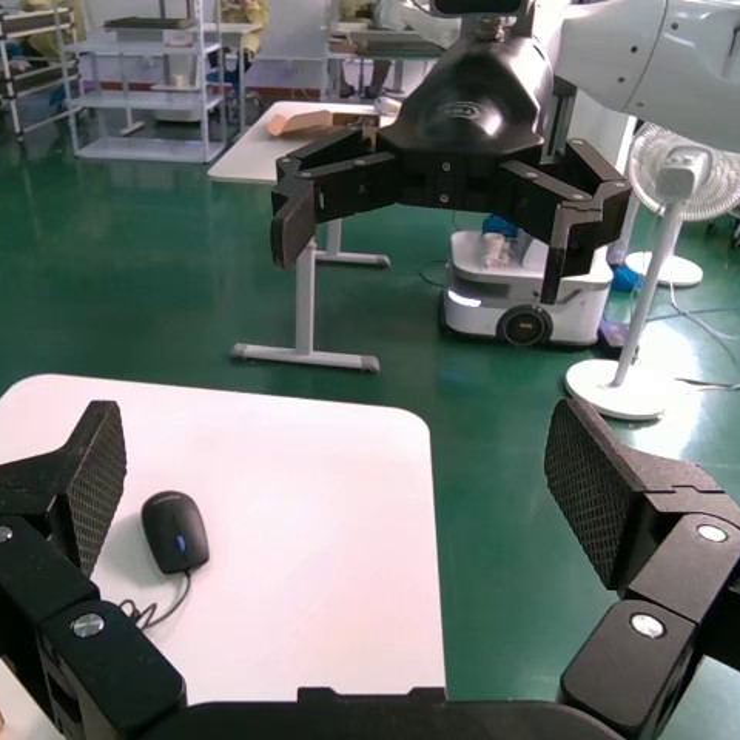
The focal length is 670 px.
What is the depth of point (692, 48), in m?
0.527
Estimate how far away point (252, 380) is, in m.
2.048
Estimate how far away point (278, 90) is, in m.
4.116
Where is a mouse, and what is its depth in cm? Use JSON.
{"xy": [171, 515], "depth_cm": 64.5}
